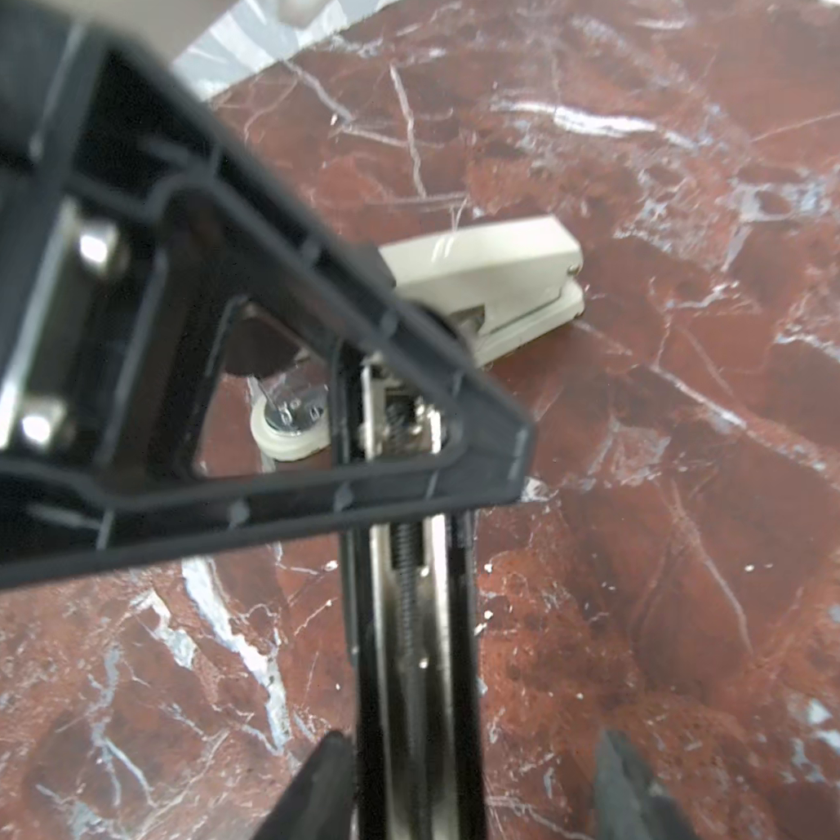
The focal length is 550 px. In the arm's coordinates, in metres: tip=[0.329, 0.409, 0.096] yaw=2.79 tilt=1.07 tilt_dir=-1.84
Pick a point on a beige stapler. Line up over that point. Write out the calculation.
Beige stapler: at (493, 278)
Going straight down, the gripper lands at: (462, 757)
Error right in the image ≈ 0.007 m
Error up in the image ≈ 0.159 m
Image right, in the arm's axes = (cos(yaw), sin(yaw)) = (cos(2.79), sin(2.79)) = (-0.939, 0.344)
Image up, in the arm's axes = (-sin(yaw), cos(yaw)) = (-0.344, -0.939)
Move = error right × image right + error up × image up = 0.007 × (-0.939, 0.344) + 0.159 × (-0.344, -0.939) = (-0.061, -0.147) m
Goal = tip + move = (0.329, 0.409) + (-0.061, -0.147) = (0.268, 0.262) m
Distance to move = √((-0.061)² + (-0.147)²) = 0.159 m
Lined up already (within 0.02 m)? 0.159 ≥ 0.02, so no
